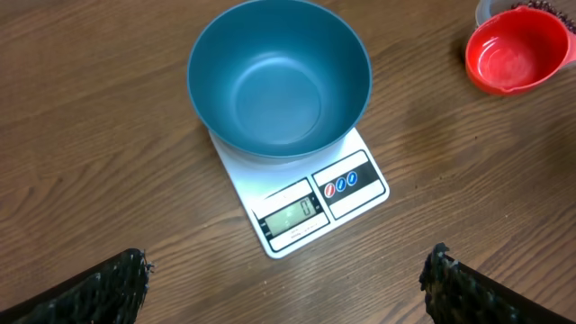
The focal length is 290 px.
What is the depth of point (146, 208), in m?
0.33
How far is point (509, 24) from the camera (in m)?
0.35
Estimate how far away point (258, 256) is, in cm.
31.5
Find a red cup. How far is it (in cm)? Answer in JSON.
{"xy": [520, 48], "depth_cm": 35.9}
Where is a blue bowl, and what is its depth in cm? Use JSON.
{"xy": [281, 71], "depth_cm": 33.6}
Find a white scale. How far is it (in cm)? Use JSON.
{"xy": [302, 194], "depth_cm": 31.7}
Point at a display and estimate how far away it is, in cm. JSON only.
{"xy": [299, 211], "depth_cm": 31.3}
